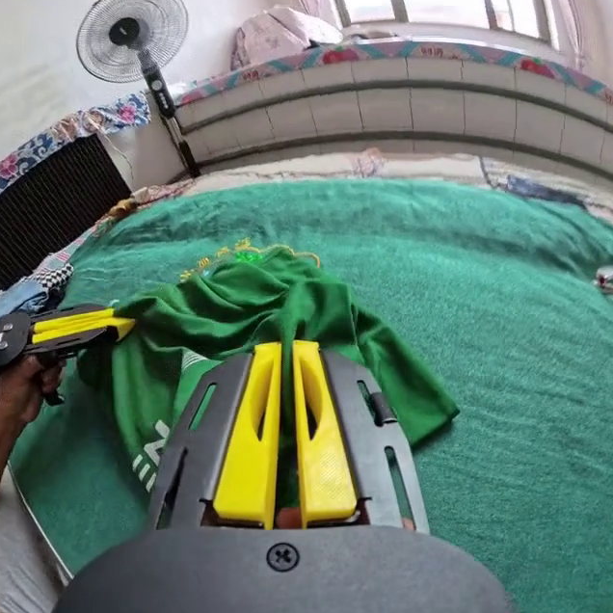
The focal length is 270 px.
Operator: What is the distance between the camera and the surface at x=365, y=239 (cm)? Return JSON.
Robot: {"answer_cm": 42.5}
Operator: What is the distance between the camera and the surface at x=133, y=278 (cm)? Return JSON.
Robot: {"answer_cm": 53.8}
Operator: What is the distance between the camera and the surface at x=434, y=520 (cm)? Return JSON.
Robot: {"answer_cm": 15.2}
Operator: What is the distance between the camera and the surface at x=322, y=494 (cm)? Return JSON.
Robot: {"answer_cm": 5.6}
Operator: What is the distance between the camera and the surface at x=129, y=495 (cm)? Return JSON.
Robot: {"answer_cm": 20.5}
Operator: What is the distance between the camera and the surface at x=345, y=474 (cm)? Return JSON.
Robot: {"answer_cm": 6.1}
